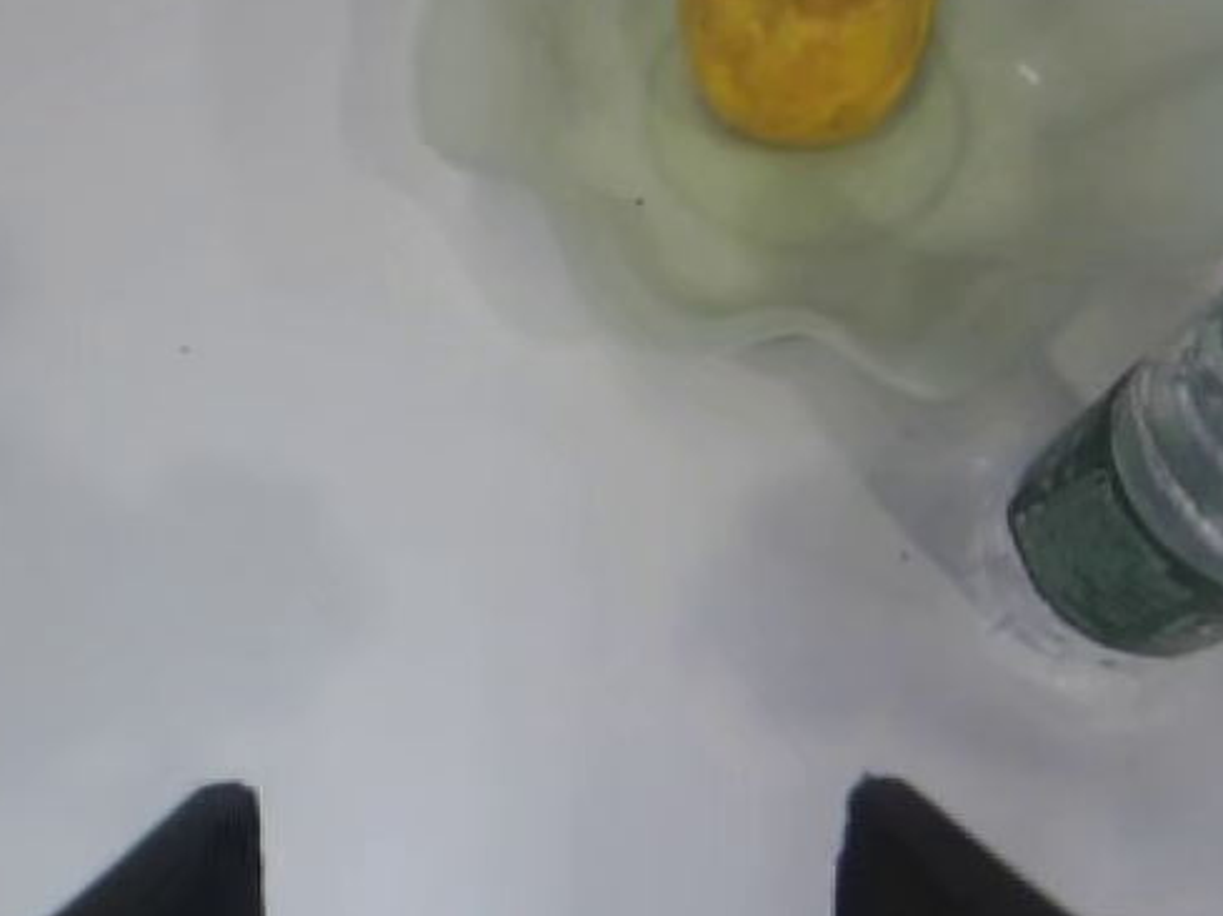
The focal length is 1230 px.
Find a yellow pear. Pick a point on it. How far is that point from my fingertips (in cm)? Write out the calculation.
Where the fingertips would meet: pixel (548, 871), depth ≈ 12.0 cm
Yellow pear: pixel (806, 66), depth ≈ 30.7 cm
Ahead = object depth - fingertip depth = 30.7 - 12.0 = 18.7 cm
Right of the fingertips ≈ 6.7 cm
Down from the fingertips ≈ -15.1 cm
Straight-line distance = √(ahead² + right² + down²) = √(18.7² + 6.7² + (-15.1)²) = 25.0 cm
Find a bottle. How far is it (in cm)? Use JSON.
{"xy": [1166, 524], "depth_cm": 23.2}
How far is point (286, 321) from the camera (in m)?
0.336
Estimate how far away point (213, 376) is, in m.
0.331
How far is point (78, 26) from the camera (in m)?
0.363
